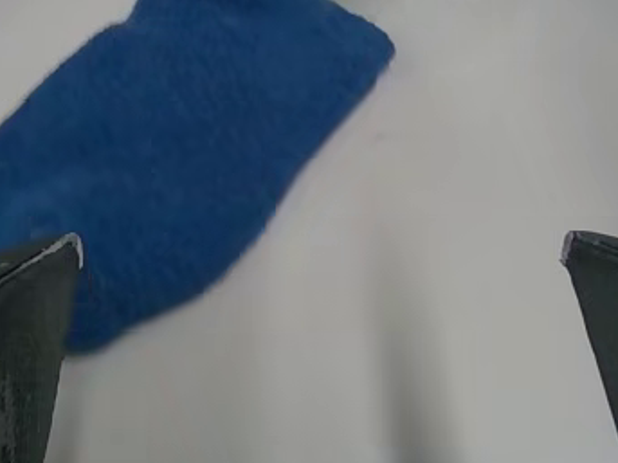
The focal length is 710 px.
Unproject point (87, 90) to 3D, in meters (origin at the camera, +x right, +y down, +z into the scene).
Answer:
(-0.063, -0.040, 0.195)

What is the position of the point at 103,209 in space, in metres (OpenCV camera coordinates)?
(-0.053, -0.006, 0.180)

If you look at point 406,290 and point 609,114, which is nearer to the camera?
point 406,290

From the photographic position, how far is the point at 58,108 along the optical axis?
191 mm

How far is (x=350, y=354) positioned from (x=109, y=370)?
0.058 m

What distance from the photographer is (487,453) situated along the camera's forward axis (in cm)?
16.0

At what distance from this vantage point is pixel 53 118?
0.189 m

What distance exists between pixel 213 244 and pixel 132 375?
0.039m

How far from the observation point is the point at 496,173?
0.208m

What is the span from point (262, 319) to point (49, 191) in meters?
0.064

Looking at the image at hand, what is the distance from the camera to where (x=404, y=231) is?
195mm

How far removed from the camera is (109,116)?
0.631ft

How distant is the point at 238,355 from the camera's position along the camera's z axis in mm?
172

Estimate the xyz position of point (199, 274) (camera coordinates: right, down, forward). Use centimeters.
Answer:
(-2.8, 1.1, 18.0)

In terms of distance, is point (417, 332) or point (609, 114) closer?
point (417, 332)

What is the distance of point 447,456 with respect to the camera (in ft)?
0.525

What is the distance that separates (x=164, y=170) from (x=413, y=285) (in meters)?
0.072

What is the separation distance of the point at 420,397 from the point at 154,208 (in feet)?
0.266

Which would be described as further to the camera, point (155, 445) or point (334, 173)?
point (334, 173)

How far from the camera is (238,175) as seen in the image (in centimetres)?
19.5

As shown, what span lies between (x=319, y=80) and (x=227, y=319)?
3.26 inches
